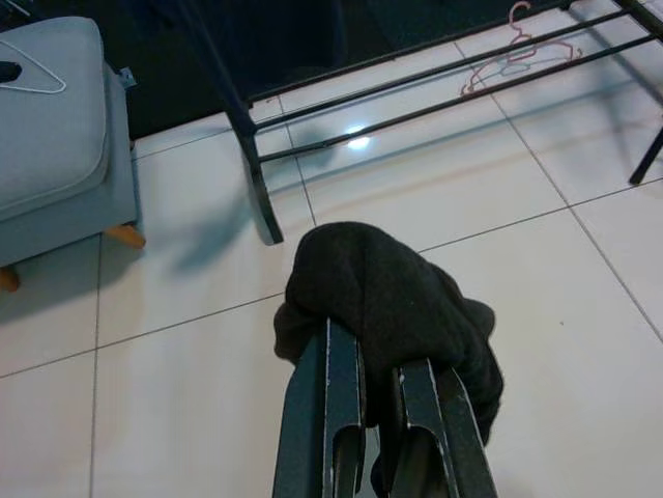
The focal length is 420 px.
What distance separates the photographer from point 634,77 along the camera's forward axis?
1025 mm

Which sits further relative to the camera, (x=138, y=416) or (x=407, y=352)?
(x=138, y=416)

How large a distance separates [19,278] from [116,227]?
32.1 centimetres

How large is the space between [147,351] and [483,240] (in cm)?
72.6

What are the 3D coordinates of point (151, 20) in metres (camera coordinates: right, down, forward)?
(-0.222, -0.277, 0.514)

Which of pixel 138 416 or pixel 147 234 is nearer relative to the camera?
pixel 138 416

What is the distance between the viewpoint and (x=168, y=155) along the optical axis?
112.9 centimetres

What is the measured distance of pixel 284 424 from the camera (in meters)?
0.07

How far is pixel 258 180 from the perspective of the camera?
864 millimetres

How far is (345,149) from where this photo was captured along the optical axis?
104.0 centimetres

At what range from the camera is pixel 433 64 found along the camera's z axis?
1147 mm

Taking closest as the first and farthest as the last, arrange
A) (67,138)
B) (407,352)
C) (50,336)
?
(407,352) < (67,138) < (50,336)

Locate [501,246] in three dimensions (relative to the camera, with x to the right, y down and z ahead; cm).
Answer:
(34.1, -0.4, 86.4)

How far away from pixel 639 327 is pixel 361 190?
0.60 metres

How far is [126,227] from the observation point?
92.3 centimetres

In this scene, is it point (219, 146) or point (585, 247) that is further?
point (219, 146)

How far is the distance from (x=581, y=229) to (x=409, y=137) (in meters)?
0.43

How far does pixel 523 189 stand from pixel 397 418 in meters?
0.95

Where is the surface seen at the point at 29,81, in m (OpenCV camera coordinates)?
(-0.595, -0.325, 0.827)

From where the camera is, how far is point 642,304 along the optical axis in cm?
77.5

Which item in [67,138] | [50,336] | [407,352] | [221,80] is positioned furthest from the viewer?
[50,336]

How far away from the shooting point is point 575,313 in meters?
0.78

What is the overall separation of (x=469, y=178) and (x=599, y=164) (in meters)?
0.28
